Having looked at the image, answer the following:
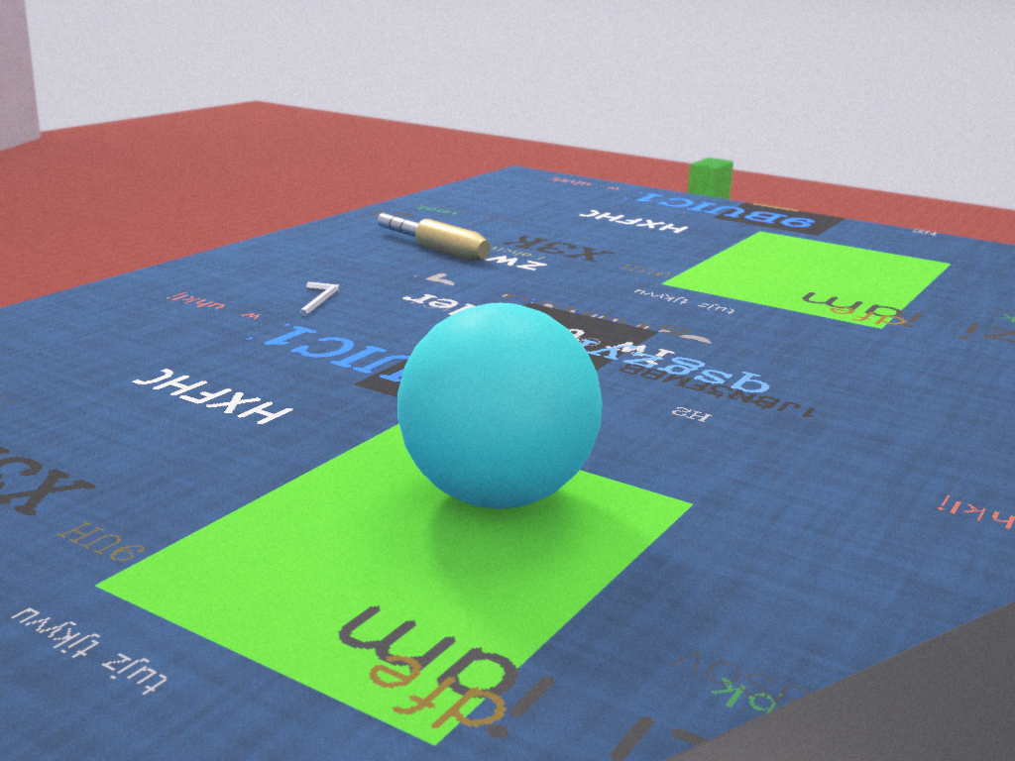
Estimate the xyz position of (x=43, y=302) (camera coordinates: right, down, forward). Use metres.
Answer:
(-0.170, -0.028, 0.418)

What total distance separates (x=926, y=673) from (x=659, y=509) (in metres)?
0.086

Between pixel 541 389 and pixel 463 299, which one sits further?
pixel 463 299

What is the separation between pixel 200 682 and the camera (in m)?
0.215

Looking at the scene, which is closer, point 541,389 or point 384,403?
point 541,389

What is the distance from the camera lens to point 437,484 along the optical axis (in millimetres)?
271

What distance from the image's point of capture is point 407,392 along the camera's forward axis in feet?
0.876

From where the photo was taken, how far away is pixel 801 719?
0.198 metres

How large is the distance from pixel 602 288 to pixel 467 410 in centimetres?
21.2

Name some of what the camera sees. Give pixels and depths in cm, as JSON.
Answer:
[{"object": "hex key", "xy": [321, 298], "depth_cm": 42.6}, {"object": "ball", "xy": [500, 405], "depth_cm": 25.4}]

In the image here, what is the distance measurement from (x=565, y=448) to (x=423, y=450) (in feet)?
0.108

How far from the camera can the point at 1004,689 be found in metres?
0.208

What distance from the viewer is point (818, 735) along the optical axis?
194mm

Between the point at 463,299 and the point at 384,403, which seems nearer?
the point at 384,403

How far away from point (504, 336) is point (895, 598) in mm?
104

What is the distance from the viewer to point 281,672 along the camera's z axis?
0.717 ft

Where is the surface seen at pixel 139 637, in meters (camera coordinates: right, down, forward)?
(-0.073, 0.051, 0.227)

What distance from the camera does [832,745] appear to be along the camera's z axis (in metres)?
0.192
